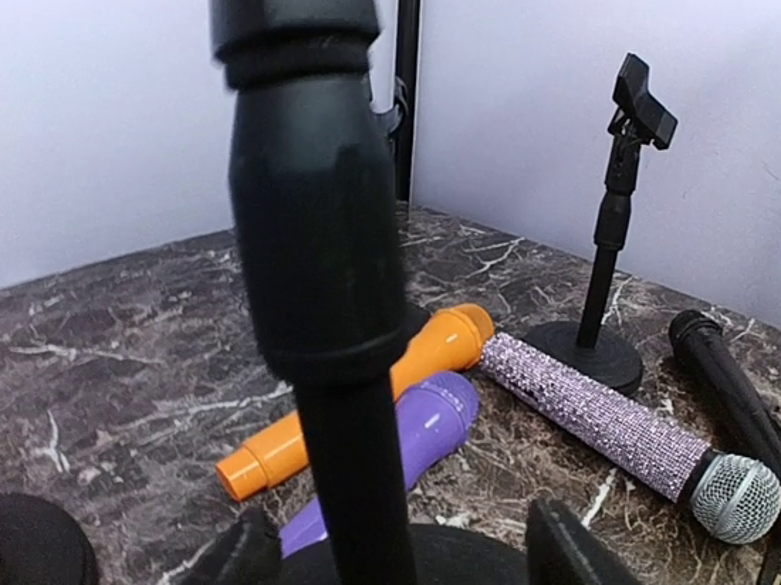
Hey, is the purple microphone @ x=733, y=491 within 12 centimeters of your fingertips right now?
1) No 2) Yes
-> 1) No
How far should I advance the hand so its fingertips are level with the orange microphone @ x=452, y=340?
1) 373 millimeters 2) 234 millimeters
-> 2) 234 millimeters
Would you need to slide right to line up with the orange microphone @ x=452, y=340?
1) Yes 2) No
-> 1) Yes
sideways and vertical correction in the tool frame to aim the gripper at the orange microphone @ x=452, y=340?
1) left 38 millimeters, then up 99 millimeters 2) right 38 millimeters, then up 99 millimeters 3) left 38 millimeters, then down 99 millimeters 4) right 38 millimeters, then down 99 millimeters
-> 4) right 38 millimeters, then down 99 millimeters
